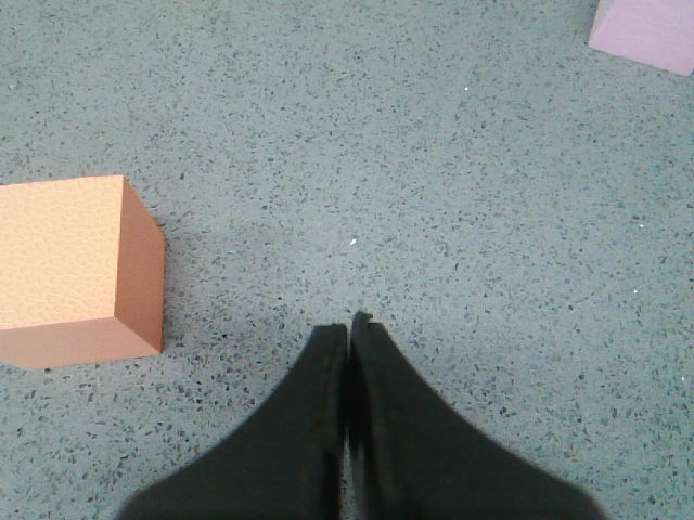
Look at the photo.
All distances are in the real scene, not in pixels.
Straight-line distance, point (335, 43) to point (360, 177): 10 centimeters.
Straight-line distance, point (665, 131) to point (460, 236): 14 centimeters.
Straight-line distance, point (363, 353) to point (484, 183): 21 centimeters.
